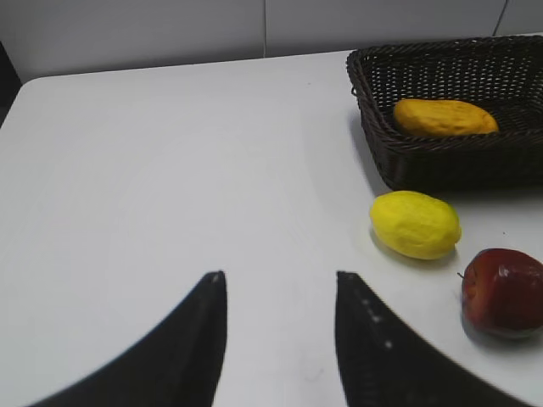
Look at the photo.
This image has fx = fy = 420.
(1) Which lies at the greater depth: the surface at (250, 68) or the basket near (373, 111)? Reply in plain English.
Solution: I'd go with the surface at (250, 68).
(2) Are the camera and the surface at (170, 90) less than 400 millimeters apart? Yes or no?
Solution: no
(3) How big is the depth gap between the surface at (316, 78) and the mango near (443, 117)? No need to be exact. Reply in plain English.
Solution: My estimate is 168 millimeters.
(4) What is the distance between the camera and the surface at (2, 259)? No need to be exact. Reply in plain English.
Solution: Roughly 412 millimeters.
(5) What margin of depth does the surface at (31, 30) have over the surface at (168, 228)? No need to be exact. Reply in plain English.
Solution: 186 millimeters behind.
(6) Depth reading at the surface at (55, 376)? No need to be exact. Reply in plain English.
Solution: The surface at (55, 376) sits about 332 millimeters away.
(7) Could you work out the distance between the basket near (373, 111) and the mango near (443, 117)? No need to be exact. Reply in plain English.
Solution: Looks like 91 millimeters.
